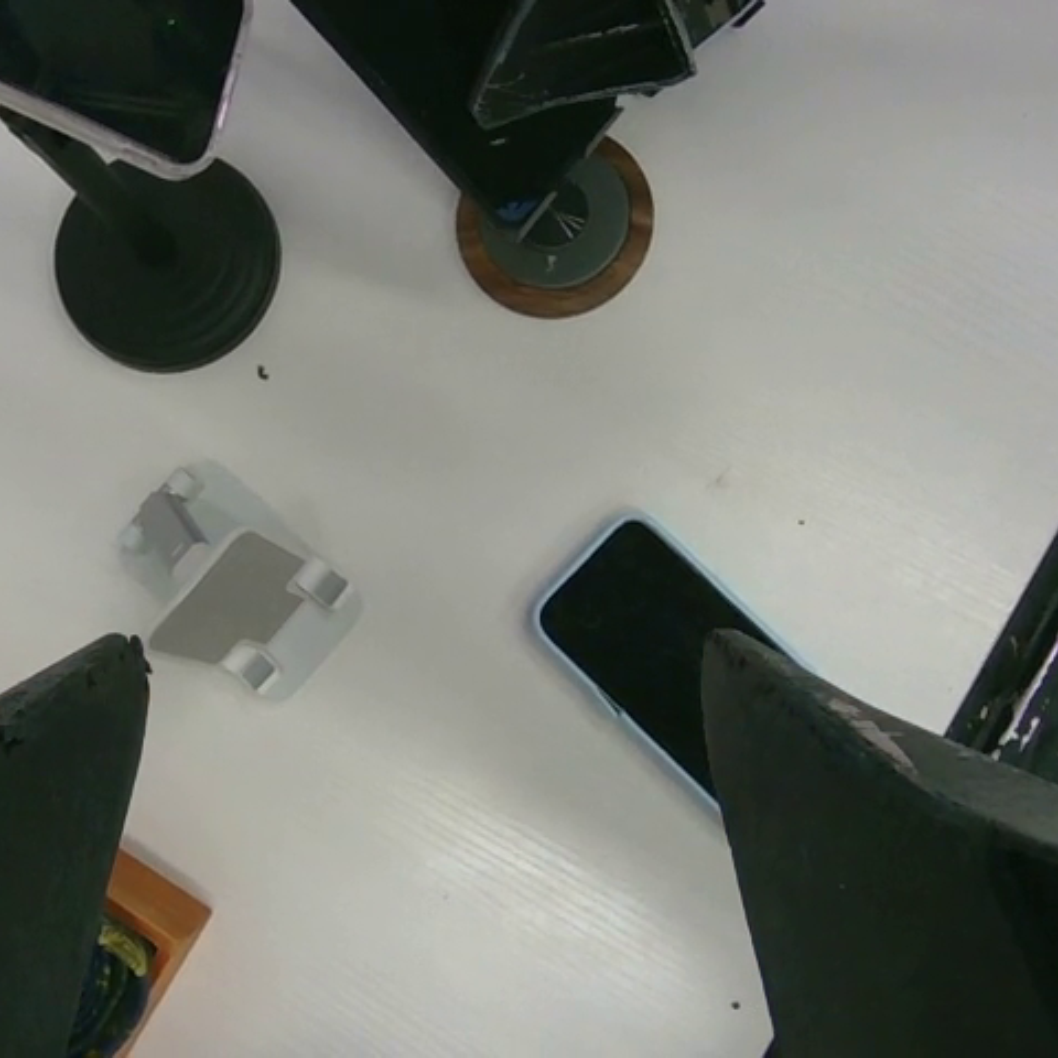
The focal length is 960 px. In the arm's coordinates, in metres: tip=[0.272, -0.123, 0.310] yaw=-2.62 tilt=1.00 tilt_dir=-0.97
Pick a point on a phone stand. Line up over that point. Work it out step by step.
Phone stand: pixel (263, 607)
Going straight down, the gripper lands at: (505, 642)
Error right in the picture ≈ -0.102 m
Error up in the picture ≈ 0.015 m
Picture right, in the arm's axes = (cos(yaw), sin(yaw)) = (cos(-2.62), sin(-2.62)) = (-0.867, -0.498)
Picture up, in the arm's axes = (-sin(yaw), cos(yaw)) = (0.498, -0.867)
Move = error right × picture right + error up × picture up = -0.102 × (-0.867, -0.498) + 0.015 × (0.498, -0.867) = (0.096, 0.038) m
Goal = tip + move = (0.272, -0.123) + (0.096, 0.038) = (0.368, -0.085) m
Distance to move = √(0.096² + 0.038²) = 0.103 m
Lined up before the move (within 0.02 m)? 0.103 ≥ 0.02, so no
